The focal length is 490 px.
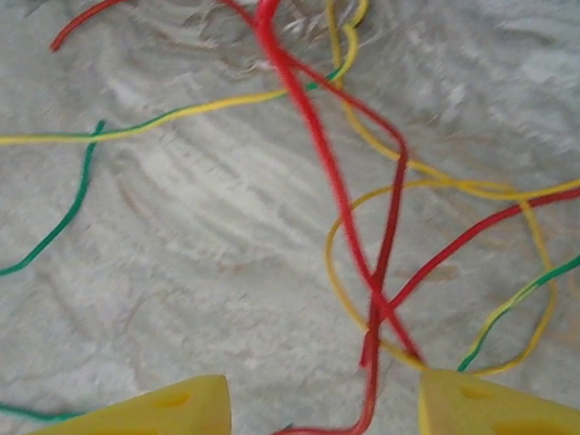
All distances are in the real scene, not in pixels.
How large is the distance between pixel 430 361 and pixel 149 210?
0.137 m

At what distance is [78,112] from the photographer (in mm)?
248

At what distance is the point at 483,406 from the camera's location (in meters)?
0.074

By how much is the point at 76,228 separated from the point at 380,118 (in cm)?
15.0

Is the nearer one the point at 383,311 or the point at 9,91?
the point at 383,311

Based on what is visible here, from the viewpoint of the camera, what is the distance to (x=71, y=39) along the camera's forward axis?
0.845 feet

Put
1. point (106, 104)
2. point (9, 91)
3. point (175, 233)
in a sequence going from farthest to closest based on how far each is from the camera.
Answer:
point (9, 91), point (106, 104), point (175, 233)

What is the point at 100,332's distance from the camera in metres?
0.223

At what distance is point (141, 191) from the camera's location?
0.228 meters

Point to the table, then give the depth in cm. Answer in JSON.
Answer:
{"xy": [191, 247], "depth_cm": 21.6}

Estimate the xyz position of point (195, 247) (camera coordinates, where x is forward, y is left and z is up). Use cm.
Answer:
(21.5, 4.1, -1.3)

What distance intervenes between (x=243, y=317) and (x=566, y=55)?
16.2 cm

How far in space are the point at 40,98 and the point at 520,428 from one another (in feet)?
0.865

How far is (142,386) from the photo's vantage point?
0.213 meters

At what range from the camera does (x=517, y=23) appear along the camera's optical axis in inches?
7.32

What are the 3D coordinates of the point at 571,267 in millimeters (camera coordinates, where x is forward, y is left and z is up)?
(167, -99, -18)

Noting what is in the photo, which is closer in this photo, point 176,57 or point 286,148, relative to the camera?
point 286,148

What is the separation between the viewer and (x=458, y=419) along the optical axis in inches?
2.77
